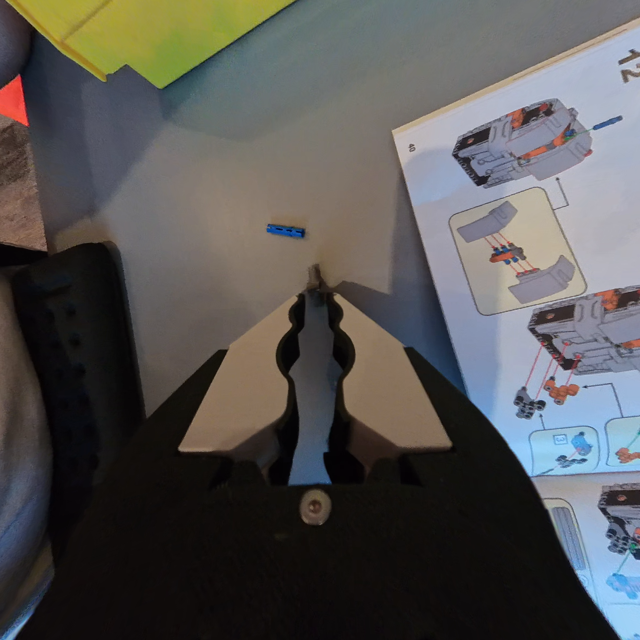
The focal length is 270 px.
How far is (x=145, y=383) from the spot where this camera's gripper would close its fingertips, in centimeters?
14.8

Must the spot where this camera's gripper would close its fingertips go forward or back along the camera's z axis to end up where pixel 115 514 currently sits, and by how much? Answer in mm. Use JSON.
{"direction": "back", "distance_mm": 100}

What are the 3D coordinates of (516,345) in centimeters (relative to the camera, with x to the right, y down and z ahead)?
(8.6, 1.1, 11.7)

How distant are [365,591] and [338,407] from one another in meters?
0.04

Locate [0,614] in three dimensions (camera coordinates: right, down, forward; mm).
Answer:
(-227, 208, 190)

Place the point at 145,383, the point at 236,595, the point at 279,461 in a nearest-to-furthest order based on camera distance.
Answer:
the point at 236,595 → the point at 279,461 → the point at 145,383

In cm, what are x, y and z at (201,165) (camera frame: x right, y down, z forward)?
(-8.0, -10.4, 18.2)

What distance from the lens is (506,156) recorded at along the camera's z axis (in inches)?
4.97

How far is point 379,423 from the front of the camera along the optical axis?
0.228ft

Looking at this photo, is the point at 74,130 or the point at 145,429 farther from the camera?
the point at 74,130

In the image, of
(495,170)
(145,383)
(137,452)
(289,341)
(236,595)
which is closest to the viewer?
(236,595)

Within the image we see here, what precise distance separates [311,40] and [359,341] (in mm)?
181

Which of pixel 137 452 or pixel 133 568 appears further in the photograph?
pixel 137 452

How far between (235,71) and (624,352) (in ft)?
0.83

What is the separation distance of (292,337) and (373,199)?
94 millimetres

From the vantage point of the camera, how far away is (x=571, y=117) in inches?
4.66

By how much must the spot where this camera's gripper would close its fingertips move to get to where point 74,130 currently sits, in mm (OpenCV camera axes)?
(-199, -142, 66)

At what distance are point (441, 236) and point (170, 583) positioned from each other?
0.492ft

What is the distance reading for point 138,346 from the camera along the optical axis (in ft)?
0.66

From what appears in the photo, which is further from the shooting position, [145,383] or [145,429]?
[145,383]

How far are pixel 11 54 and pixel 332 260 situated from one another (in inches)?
12.52

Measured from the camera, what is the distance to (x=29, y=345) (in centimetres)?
20.8

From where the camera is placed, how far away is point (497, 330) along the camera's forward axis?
0.12 m

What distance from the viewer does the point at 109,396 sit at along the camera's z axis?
187 mm

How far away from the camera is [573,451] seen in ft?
0.36

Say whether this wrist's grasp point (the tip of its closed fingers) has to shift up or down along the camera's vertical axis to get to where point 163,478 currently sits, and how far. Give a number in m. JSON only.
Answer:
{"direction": "down", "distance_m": 0.048}

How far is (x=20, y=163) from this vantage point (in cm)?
135.4
